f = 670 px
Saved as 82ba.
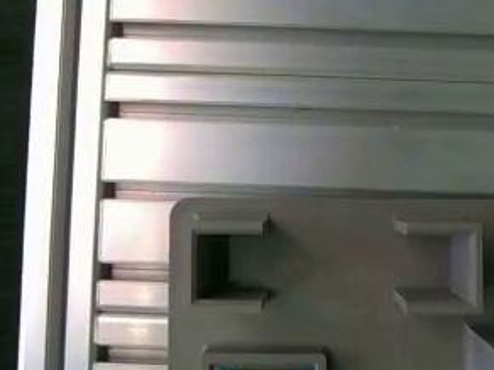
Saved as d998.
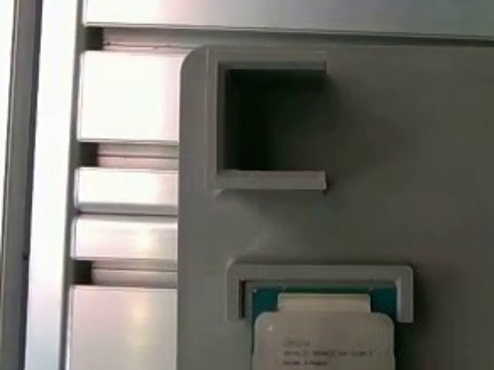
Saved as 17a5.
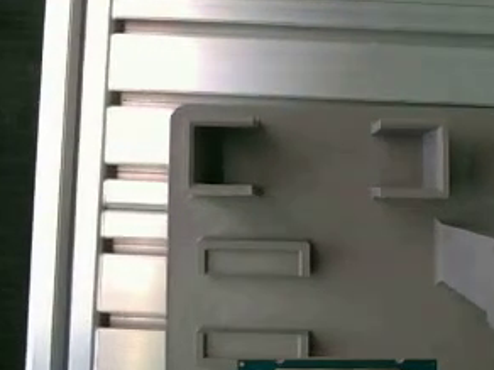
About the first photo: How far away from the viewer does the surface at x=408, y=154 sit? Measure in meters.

0.322 m

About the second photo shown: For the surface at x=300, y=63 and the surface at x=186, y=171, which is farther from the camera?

The surface at x=186, y=171

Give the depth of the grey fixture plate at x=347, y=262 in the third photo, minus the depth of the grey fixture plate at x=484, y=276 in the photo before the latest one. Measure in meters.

0.139 m

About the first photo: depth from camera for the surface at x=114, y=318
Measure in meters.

0.337 m

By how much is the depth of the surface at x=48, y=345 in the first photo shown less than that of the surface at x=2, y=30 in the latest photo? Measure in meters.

0.895 m

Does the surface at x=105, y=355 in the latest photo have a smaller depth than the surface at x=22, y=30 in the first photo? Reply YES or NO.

YES

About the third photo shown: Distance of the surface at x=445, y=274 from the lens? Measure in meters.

0.334 m

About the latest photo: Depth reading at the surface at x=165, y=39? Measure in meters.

0.366 m

